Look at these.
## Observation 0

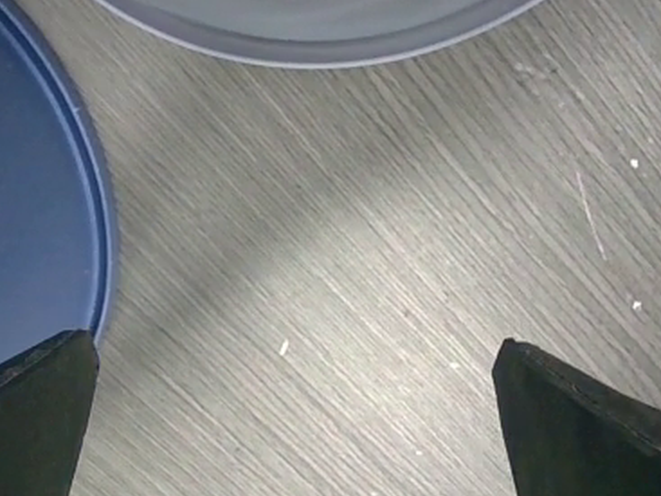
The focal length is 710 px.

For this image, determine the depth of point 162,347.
29.2 cm.
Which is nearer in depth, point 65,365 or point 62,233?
I'd say point 65,365.
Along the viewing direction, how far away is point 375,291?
Estimated at 27.6 cm.
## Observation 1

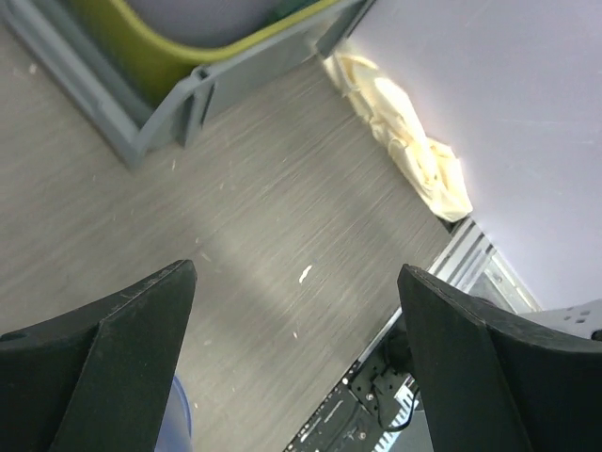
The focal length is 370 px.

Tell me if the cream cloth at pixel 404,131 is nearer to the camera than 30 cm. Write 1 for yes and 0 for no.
0
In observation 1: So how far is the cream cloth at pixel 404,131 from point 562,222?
My estimate is 30.1 cm.
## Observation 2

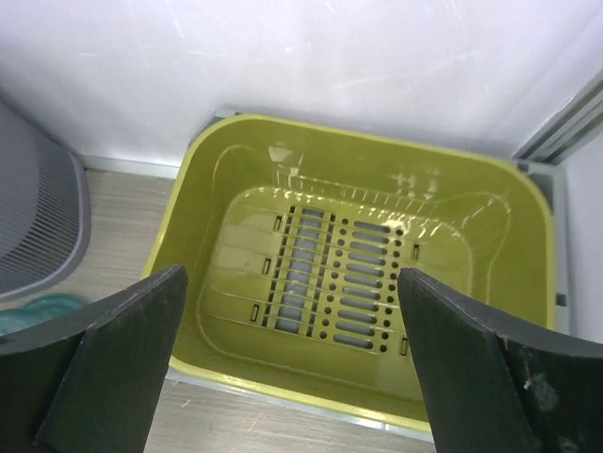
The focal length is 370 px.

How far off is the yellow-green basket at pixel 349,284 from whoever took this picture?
Somewhere near 51.4 cm.
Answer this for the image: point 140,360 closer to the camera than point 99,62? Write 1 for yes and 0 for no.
1
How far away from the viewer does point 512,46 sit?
Roughly 30.9 cm from the viewpoint.
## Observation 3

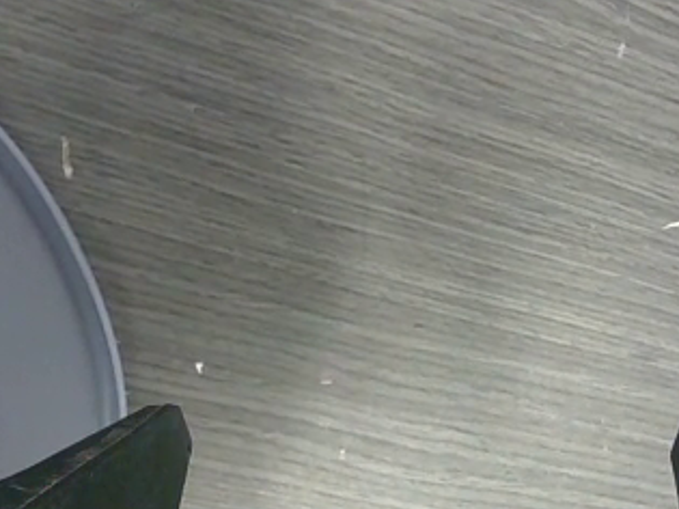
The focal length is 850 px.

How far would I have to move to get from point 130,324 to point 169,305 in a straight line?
They're about 1.2 cm apart.
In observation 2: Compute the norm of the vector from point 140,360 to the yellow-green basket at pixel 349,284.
It comes to 42.4 cm.
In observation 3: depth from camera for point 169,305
Point 169,305 sits about 24.3 cm away.
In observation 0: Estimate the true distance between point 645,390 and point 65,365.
23.6 cm
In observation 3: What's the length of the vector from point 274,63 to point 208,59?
Estimated: 1.8 cm.
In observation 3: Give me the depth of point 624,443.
The depth is 25.7 cm.
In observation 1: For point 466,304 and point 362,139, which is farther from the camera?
Point 362,139 is further away.
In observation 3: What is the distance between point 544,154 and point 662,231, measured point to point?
Somewhere around 4.5 cm.
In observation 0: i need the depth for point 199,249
Roughly 27.5 cm from the viewpoint.
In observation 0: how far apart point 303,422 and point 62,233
About 12.6 cm, straight-line.
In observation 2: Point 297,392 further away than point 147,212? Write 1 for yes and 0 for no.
0
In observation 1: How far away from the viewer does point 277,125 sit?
Close to 59.9 cm.
